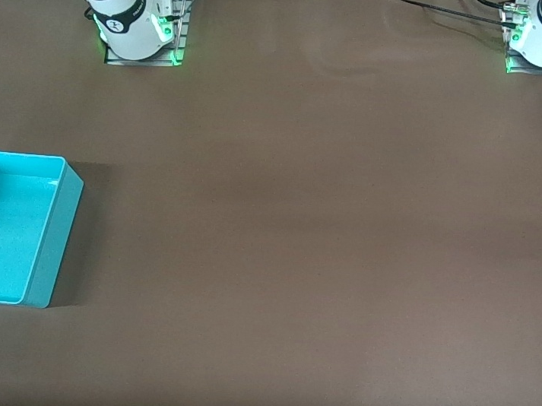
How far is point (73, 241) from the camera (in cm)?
110.2
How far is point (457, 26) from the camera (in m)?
1.28
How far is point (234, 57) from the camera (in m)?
1.26
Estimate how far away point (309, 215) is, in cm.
112.4
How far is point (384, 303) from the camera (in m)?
1.06
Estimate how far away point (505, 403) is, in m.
0.99
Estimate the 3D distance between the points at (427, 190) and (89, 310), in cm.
78.6
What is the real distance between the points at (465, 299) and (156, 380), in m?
0.66
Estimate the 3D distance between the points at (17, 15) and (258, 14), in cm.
63.4
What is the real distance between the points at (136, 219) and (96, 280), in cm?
15.6
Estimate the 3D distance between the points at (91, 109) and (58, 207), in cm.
28.7
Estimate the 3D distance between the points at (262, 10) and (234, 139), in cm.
38.0
